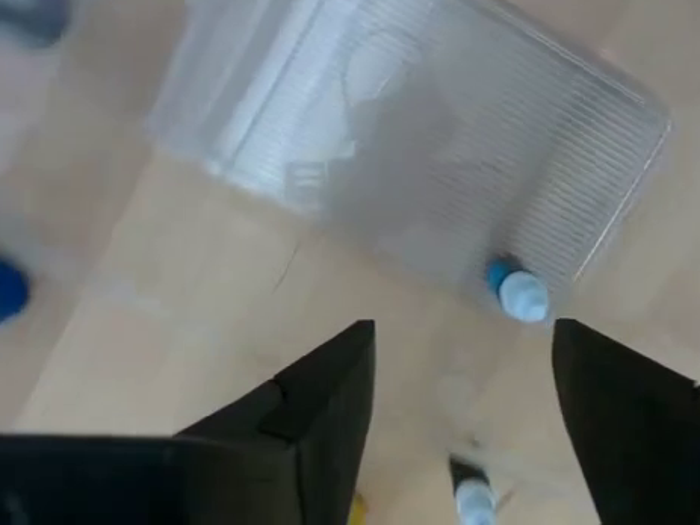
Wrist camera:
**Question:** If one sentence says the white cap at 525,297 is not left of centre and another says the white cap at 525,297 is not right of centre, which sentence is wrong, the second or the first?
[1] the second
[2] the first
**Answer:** 1

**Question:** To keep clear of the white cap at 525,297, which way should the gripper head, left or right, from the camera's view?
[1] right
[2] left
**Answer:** 2

